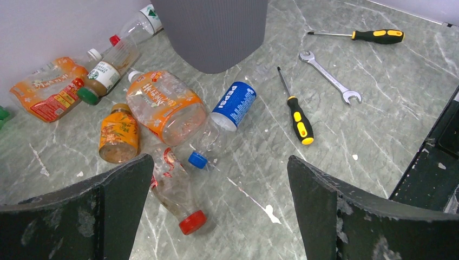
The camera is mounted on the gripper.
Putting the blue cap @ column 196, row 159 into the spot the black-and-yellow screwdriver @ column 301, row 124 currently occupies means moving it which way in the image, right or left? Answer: right
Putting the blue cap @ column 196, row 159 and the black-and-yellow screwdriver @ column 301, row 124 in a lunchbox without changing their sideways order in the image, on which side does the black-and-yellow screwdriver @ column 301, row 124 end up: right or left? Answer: right
